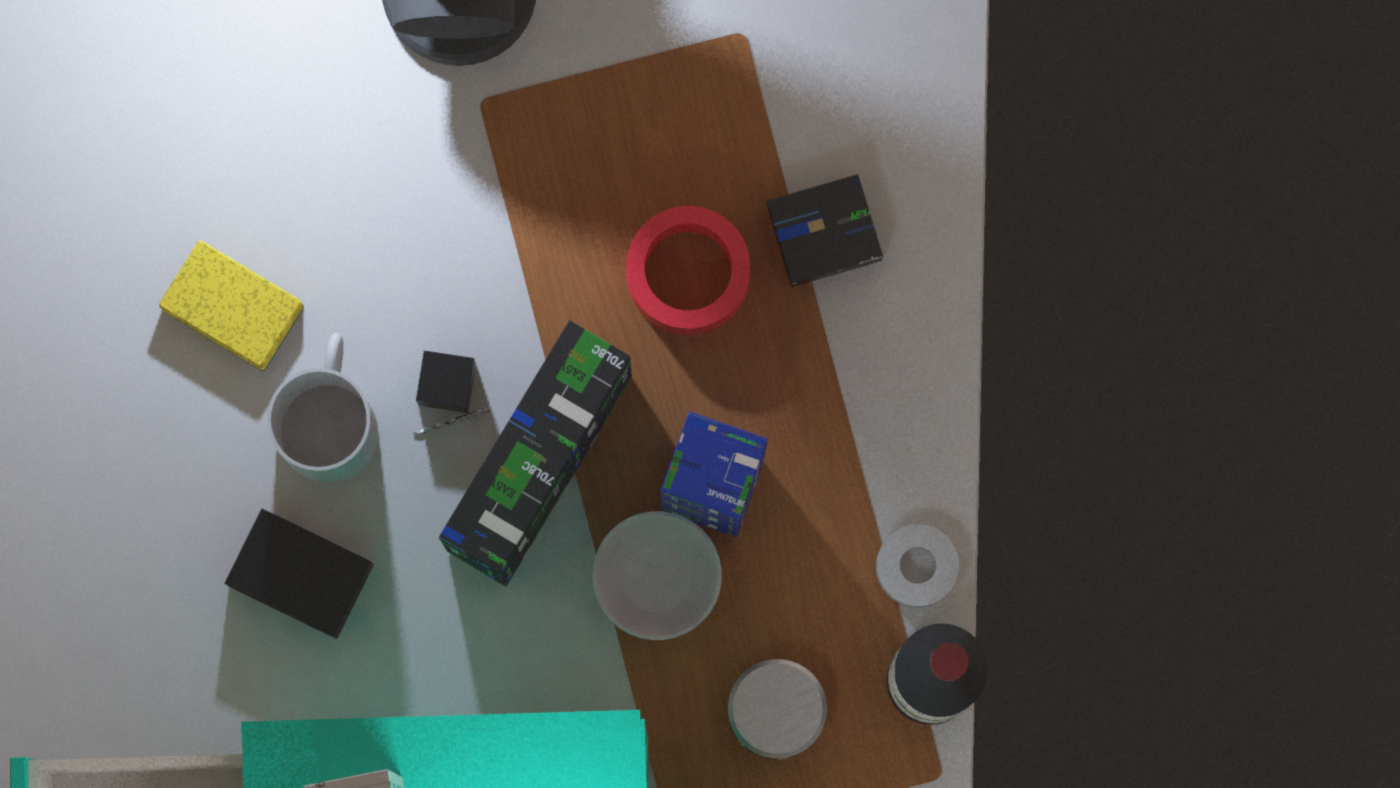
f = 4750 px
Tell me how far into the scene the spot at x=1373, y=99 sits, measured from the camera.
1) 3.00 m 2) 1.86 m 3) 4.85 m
3) 4.85 m
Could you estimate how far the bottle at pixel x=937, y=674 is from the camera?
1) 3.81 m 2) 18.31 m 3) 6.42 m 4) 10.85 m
1) 3.81 m
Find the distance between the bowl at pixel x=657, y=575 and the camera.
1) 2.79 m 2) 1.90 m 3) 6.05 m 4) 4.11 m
4) 4.11 m
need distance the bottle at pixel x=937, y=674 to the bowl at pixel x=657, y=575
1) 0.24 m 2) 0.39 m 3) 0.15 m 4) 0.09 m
2) 0.39 m
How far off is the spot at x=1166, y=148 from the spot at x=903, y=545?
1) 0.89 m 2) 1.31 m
1) 0.89 m
